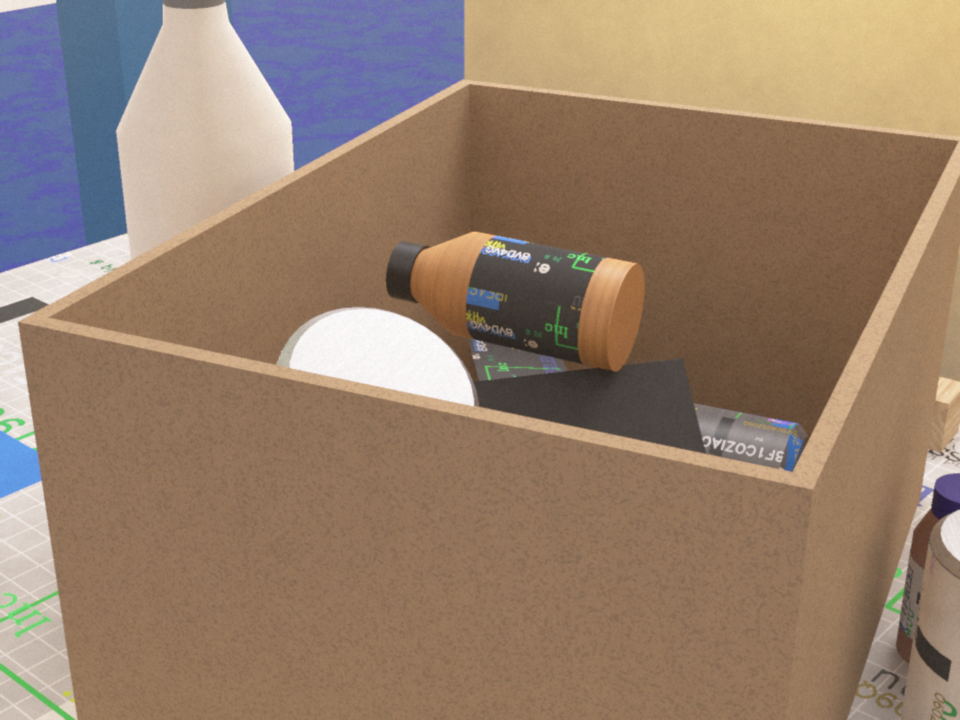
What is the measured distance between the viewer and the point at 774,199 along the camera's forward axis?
2.645 ft

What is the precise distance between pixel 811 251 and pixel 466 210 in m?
0.214

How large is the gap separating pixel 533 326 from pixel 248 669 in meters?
0.217

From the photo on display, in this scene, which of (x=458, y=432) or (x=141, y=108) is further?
(x=141, y=108)

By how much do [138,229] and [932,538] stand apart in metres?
0.409

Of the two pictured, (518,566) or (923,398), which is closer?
(518,566)

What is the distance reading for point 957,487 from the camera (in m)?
0.674

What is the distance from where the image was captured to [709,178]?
81.7 cm

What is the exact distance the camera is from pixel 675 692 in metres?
0.477

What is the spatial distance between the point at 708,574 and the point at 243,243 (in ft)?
0.982

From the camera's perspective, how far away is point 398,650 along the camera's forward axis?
52.2 cm

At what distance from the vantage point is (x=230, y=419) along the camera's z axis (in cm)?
51.1

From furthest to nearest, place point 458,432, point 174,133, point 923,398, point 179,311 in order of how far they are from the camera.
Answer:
point 923,398
point 174,133
point 179,311
point 458,432

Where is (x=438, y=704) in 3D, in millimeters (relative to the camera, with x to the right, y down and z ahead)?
(-15, 127, 524)

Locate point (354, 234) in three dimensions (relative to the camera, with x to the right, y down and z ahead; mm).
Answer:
(-67, -67, 756)

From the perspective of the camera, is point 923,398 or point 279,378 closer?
point 279,378

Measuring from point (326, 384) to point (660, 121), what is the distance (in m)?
0.391

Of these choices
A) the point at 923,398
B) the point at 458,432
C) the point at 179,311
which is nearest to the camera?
the point at 458,432

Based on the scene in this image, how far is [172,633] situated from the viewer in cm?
56.9

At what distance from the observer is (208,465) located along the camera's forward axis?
525 mm

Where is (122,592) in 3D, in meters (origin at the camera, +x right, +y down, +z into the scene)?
(-0.144, 0.093, 0.572)

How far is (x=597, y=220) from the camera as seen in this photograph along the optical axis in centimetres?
85.7

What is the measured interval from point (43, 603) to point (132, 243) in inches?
7.70
